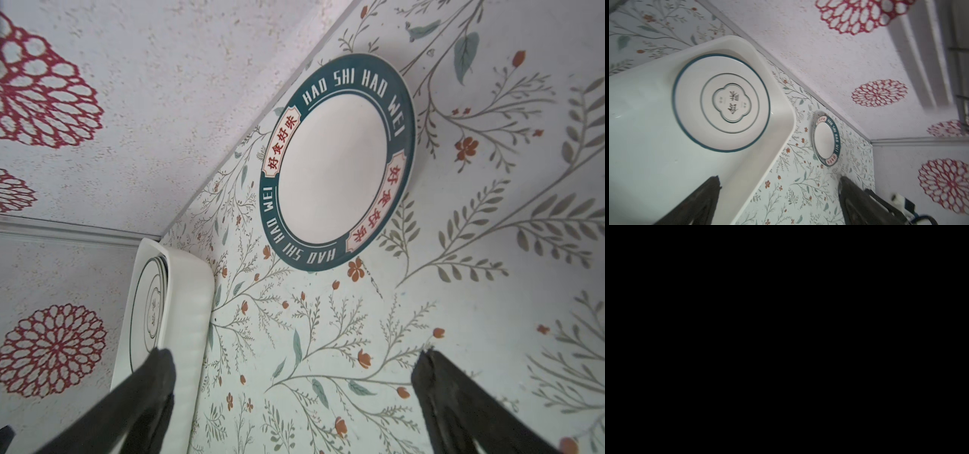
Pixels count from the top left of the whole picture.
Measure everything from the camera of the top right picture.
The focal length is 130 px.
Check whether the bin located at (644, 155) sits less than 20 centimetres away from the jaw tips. no
